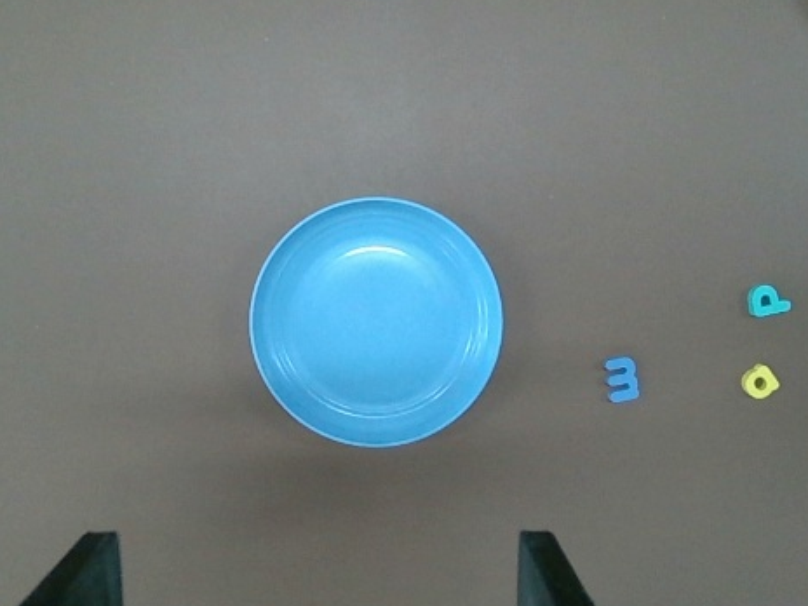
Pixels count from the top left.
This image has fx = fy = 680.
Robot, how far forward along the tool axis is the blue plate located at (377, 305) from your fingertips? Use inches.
15.3

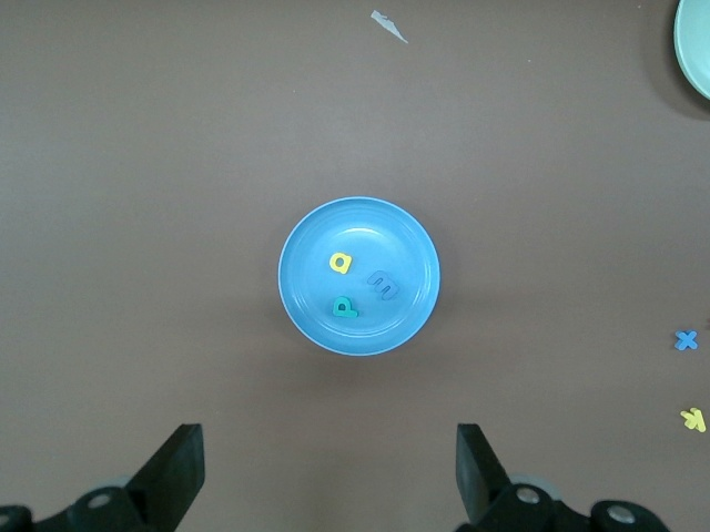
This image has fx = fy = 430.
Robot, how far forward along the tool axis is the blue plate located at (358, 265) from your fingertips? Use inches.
15.2

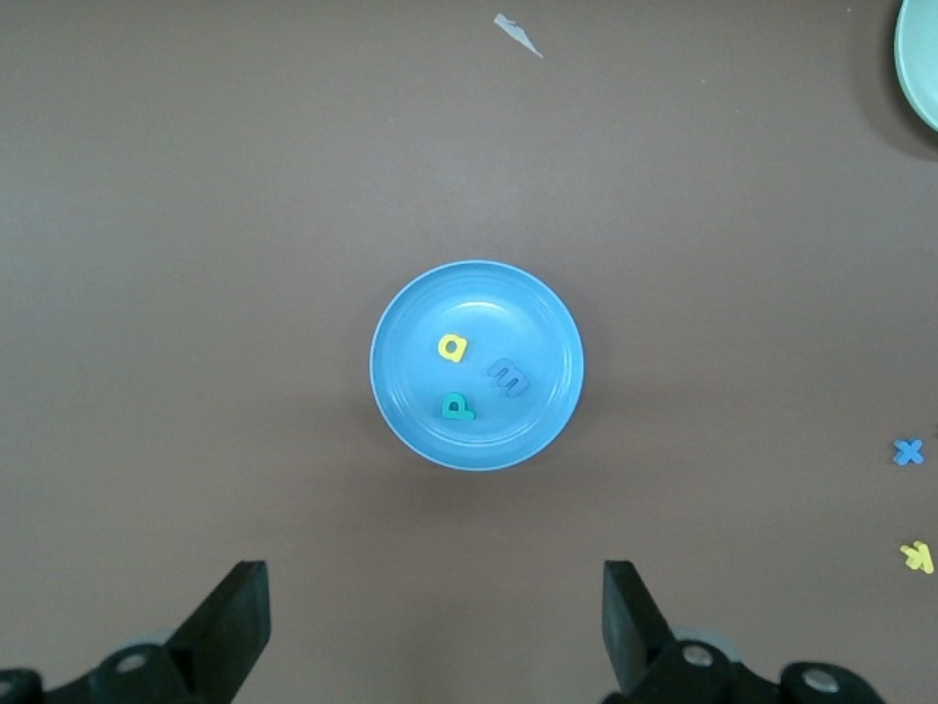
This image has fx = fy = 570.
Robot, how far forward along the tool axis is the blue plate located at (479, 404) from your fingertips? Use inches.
15.3

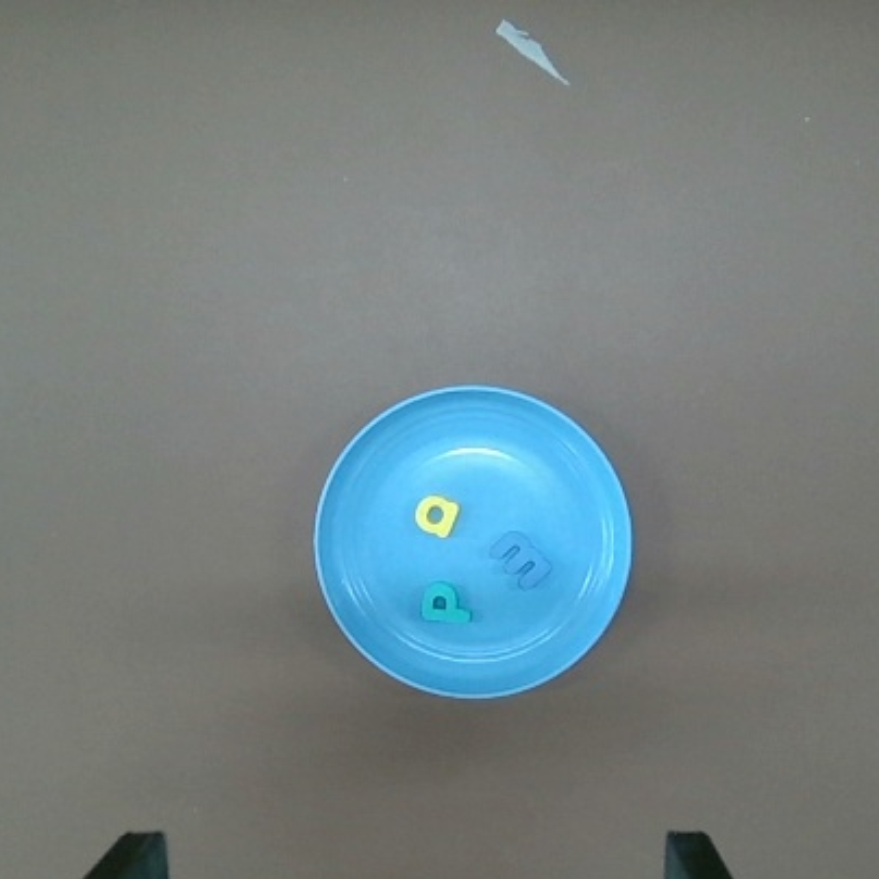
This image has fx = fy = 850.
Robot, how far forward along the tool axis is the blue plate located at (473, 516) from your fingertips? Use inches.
15.2

